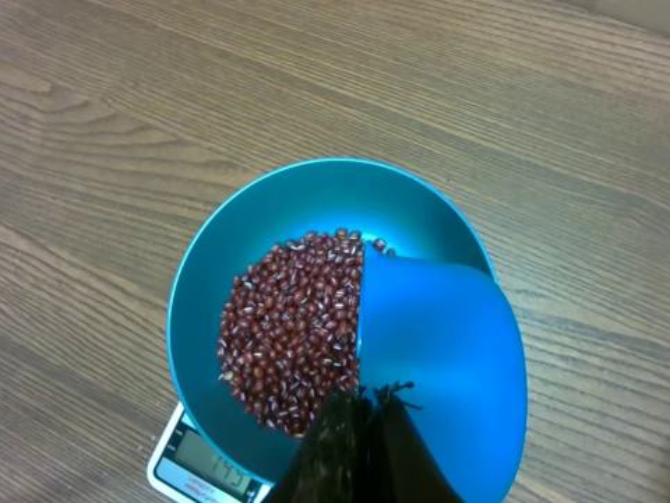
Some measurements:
[INFO] depth at the scoop near (x=443, y=348) (centimeters): 10.7
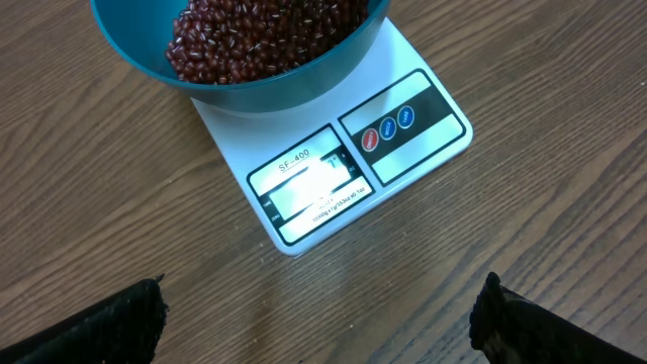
[INFO] depth at the white scale near (x=425, y=142) (centimeters): 21.5
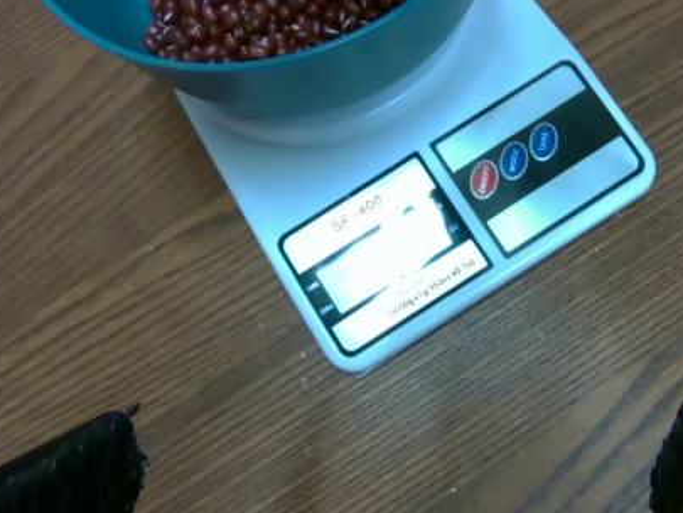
[INFO] depth at the point at (x=100, y=164) (centimeters): 27.6
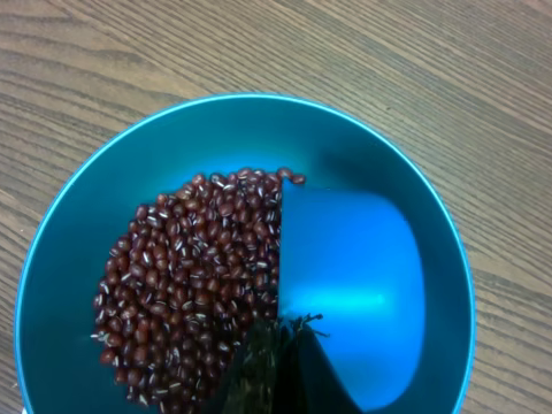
[INFO] depth at the small dark red-brown beans near (x=189, y=276) (centimeters): 18.0
